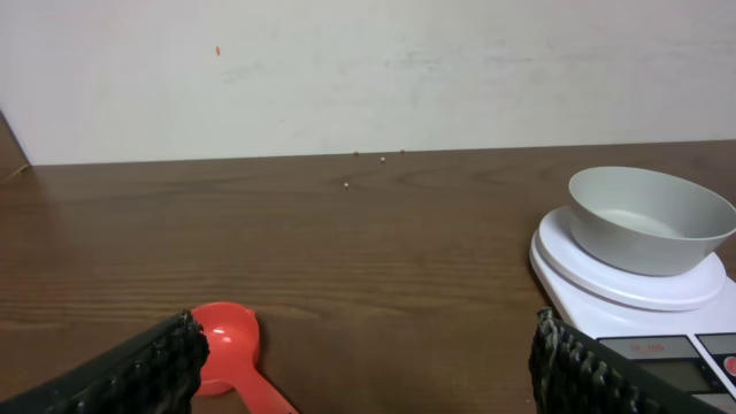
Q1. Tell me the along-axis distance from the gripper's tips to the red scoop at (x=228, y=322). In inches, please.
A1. Something like 6 in.

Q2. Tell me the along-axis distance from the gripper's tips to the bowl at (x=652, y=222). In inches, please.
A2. Something like 9 in.

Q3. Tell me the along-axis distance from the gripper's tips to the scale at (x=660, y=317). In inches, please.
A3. Something like 6 in.

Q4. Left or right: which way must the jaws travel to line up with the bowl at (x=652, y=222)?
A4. I'd say right.

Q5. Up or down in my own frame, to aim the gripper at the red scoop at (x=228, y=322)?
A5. It's down in the gripper's frame.

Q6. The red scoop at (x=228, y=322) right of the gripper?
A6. No.

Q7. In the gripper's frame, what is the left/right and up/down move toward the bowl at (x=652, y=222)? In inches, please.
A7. To line the gripper up with the bowl at (x=652, y=222) in its own frame, it should move 10 in to the right and 4 in down.

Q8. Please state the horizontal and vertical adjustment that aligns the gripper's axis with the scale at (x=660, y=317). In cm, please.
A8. The gripper should go 22 cm to the right and 12 cm down.

